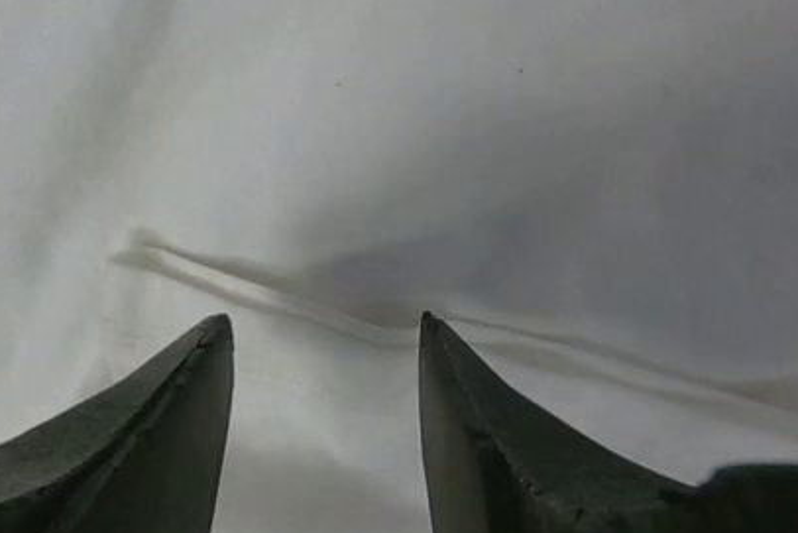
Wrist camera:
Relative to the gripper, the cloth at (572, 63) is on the right.
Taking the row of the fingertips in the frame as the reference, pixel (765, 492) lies below it.
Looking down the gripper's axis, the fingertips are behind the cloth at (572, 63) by 4 cm.
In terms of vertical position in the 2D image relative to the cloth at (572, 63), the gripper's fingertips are further down.
